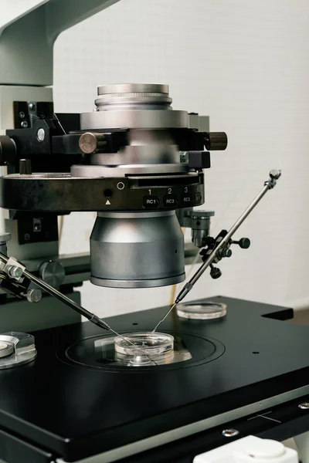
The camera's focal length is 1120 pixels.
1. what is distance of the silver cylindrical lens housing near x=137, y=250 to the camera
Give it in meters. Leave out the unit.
0.702
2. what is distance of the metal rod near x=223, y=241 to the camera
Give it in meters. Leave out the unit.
0.796
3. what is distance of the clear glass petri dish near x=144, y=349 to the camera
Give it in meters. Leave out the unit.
0.749
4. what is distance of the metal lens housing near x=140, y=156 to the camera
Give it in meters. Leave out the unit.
0.702
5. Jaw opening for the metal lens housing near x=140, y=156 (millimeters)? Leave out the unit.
72
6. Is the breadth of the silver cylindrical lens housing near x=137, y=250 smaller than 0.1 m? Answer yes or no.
yes
